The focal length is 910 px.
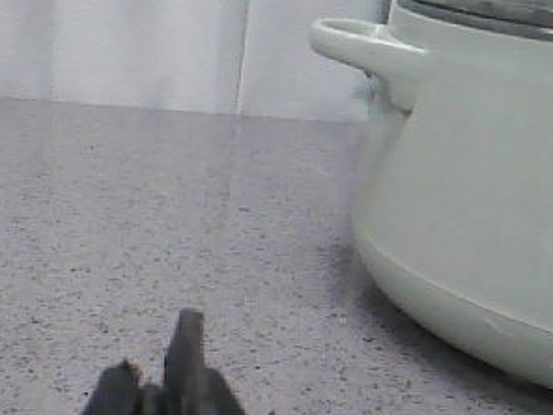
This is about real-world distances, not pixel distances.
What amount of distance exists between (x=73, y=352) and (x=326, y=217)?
22.7 centimetres

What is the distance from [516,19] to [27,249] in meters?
0.248

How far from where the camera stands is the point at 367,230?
0.398 meters

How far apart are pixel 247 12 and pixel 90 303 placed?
419 millimetres

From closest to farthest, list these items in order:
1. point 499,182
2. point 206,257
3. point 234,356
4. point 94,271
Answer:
1. point 499,182
2. point 234,356
3. point 94,271
4. point 206,257

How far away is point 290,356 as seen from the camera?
36.5cm

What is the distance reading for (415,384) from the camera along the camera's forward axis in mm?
355

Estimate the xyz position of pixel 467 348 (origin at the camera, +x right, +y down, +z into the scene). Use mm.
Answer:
(72, 54, 361)

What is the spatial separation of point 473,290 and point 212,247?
16.7 cm

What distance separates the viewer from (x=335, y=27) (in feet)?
1.335

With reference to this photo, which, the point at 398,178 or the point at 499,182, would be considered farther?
the point at 398,178

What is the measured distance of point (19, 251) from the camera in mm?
440

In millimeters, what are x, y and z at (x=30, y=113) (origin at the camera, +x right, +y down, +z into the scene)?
(-196, -76, 719)

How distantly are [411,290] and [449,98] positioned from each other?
3.00 inches

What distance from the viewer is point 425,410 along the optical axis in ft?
1.106

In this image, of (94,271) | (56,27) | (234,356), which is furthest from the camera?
(56,27)

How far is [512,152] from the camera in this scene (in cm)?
32.6

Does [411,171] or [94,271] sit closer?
[411,171]

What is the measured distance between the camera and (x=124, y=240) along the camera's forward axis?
1.541ft

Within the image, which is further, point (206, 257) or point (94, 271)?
point (206, 257)

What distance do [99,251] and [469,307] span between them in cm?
19.2

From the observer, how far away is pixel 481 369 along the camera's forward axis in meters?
0.374

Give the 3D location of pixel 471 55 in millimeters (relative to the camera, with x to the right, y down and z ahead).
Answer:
(68, -54, 337)
